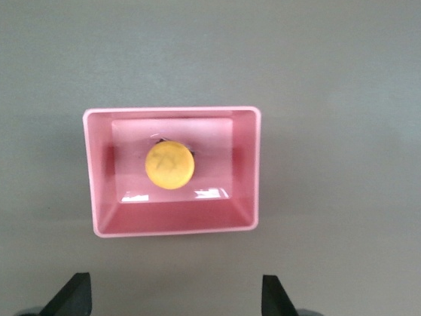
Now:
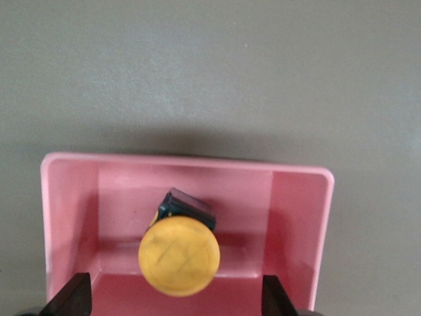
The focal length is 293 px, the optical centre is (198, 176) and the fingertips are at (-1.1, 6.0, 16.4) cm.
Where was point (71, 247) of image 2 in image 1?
[101, 177]
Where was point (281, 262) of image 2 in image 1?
[240, 184]
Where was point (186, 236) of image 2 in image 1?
[172, 150]
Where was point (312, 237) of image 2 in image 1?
[251, 156]
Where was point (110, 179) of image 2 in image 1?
[120, 134]
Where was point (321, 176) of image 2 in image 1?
[250, 111]
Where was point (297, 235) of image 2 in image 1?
[245, 160]
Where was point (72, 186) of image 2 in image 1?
[99, 135]
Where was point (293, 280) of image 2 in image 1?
[246, 194]
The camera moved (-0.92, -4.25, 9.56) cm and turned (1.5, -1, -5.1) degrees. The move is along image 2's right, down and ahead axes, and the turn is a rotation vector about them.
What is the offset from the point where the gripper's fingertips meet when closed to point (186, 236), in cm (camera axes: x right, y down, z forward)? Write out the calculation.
Match in image 1: (172, 150)
Lens distortion: small
With the camera's turn undone = (172, 150) rotated by (-1.5, 1, 5.1) degrees = (179, 156)
Parallax in y = 156 - 236 = -80 px
Pixels from centre = 156 - 176 = -20 px
Depth = (focal length * move down - pixels from centre * move ahead) / parallax = (293 * (-4.25) - (-20) * 9.56) / (-80) = (-1245.25 - (-191.2)) / (-80) = -1054.05 / (-80) = 13.2 cm
Right of the camera = (x - centre x) * depth / focal length = (186 - 198) * 13.2 / 293 = -0.5 cm
Down from the camera = (y - centre y) * depth / focal length = (236 - 176) * 13.2 / 293 = 2.7 cm
From the fingertips = (right, down, depth) - fingertips = (-0.5, 2.7, 13.2) - (-1.1, 6.0, 16.4) = (0.6, -3.3, -3.2) cm
Between the fingers? no
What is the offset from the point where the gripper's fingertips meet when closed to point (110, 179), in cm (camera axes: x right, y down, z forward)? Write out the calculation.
Match in image 1: (120, 134)
Lens distortion: small
With the camera's turn undone = (120, 134) rotated by (-1.5, 1, 5.1) degrees = (129, 135)
Parallax in y = 135 - 179 = -44 px
Pixels from centre = 135 - 176 = -41 px
Depth = (focal length * move down - pixels from centre * move ahead) / parallax = (293 * (-4.25) - (-41) * 9.56) / (-44) = (-1245.25 - (-391.96)) / (-44) = -853.29 / (-44) = 19.4 cm
Right of the camera = (x - centre x) * depth / focal length = (110 - 198) * 19.4 / 293 = -5.8 cm
Down from the camera = (y - centre y) * depth / focal length = (179 - 176) * 19.4 / 293 = 0.2 cm
From the fingertips = (right, down, depth) - fingertips = (-5.8, 0.2, 19.4) - (-1.1, 6.0, 16.4) = (-4.7, -5.8, 3.0) cm
Between the fingers? no
